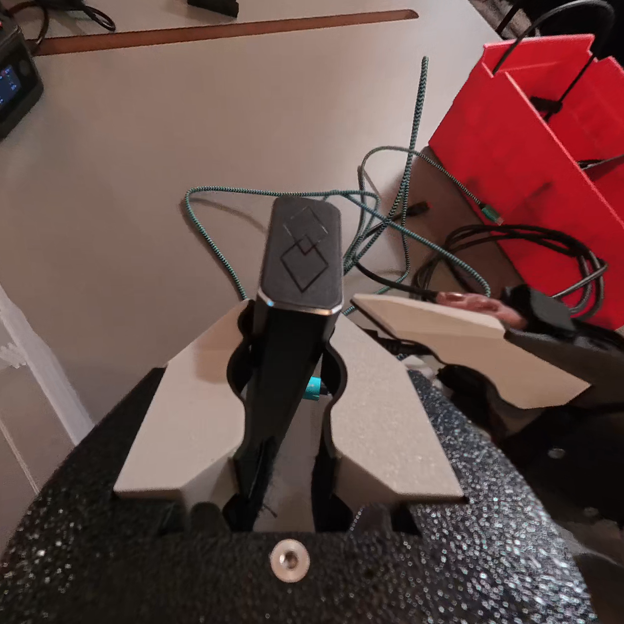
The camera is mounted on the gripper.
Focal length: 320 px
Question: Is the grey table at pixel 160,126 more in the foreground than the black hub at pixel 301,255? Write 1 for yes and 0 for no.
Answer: 0

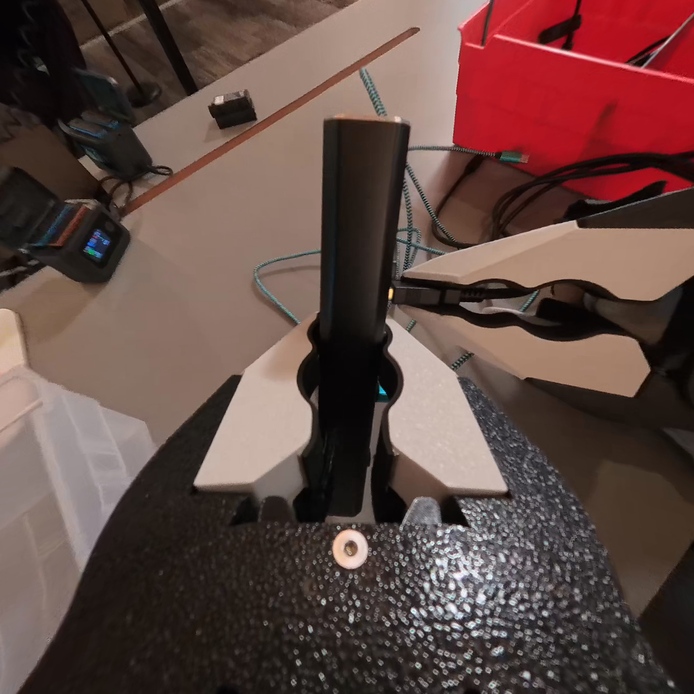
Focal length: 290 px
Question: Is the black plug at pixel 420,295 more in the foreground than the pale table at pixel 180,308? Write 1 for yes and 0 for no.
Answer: 1

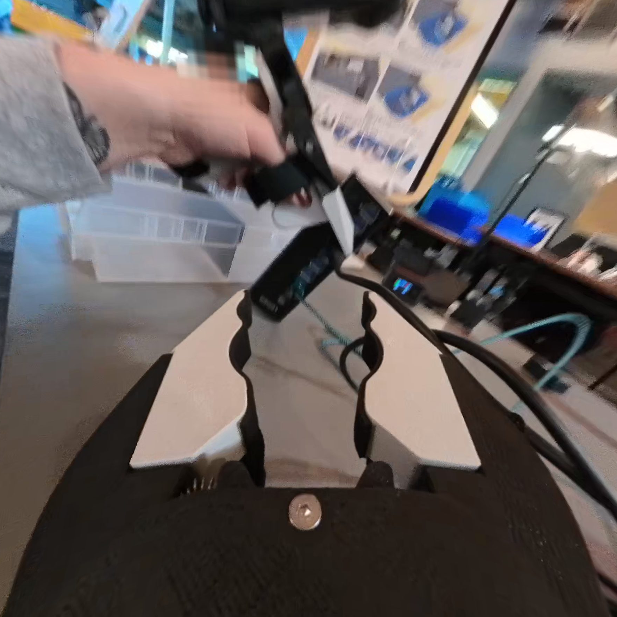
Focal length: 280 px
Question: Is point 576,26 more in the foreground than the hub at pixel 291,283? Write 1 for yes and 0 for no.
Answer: 0

